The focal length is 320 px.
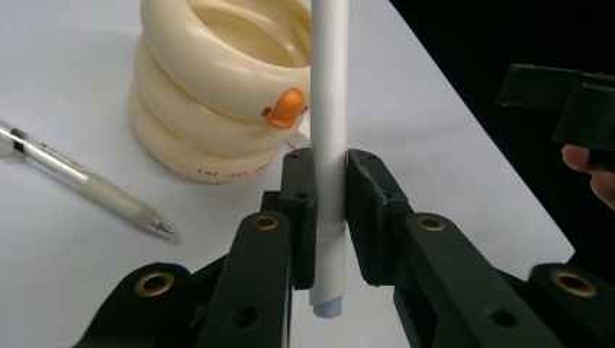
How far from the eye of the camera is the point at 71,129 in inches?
7.05

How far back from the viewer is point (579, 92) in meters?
0.125

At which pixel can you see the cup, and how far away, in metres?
[218, 87], 0.137 metres

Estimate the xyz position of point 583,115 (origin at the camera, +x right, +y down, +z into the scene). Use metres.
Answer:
(0.111, -0.023, 0.125)

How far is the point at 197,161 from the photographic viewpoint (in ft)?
0.590

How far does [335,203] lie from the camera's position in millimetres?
98

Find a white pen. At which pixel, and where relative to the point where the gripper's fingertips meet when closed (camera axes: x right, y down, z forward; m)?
[329, 131], offset (-0.004, -0.019, -0.021)

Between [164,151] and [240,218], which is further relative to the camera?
[240,218]

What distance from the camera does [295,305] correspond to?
0.636 ft

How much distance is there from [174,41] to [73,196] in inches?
3.95

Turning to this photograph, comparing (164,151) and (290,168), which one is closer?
(290,168)

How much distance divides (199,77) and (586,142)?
164 millimetres

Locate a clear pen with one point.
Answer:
(87, 190)

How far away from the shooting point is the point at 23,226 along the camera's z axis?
14.6 centimetres

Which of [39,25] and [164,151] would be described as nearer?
[164,151]

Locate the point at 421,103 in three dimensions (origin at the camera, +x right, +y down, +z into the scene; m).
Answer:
(0.158, -0.096, 0.429)

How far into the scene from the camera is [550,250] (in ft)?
1.341

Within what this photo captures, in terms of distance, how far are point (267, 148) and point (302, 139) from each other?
2.81 inches

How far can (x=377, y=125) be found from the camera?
0.344 m

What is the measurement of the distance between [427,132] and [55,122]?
36.8 centimetres
